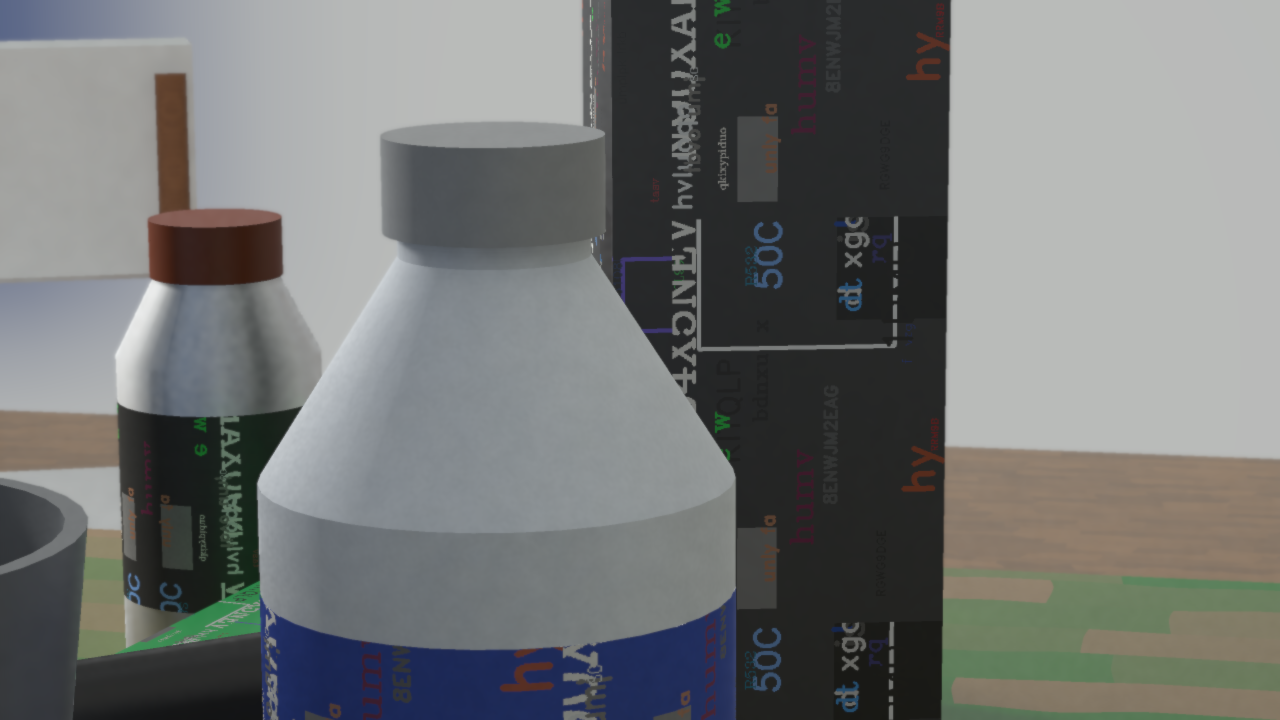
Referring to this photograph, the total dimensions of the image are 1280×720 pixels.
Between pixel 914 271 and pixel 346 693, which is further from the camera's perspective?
pixel 914 271

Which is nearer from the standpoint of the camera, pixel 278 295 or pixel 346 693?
pixel 346 693

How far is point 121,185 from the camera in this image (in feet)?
9.390

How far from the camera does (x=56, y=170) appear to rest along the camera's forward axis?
2.849 metres

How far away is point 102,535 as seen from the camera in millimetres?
846

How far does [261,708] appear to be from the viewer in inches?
19.41

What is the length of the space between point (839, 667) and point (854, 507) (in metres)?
0.031

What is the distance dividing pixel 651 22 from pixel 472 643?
19.2 cm

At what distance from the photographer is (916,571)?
0.593 meters

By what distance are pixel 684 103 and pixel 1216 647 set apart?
234 mm

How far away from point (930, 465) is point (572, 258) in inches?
7.15

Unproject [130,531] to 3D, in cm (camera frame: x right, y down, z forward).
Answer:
(-11.5, 3.9, 71.9)

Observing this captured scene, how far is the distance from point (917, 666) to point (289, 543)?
206 mm

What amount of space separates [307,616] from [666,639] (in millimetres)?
47

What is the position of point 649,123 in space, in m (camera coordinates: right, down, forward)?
(0.002, -0.042, 0.574)

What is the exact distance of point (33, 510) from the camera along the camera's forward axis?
0.435 metres

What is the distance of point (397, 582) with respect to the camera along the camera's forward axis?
40.6 centimetres

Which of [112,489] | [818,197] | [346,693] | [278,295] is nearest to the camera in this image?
[346,693]

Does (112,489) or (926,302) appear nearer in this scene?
(926,302)

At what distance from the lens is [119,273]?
287.6 cm

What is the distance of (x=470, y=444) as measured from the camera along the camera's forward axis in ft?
1.337

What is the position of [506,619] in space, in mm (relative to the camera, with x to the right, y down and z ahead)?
(-17, 33, 405)

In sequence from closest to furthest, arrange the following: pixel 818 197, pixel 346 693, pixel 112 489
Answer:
pixel 346 693 → pixel 818 197 → pixel 112 489
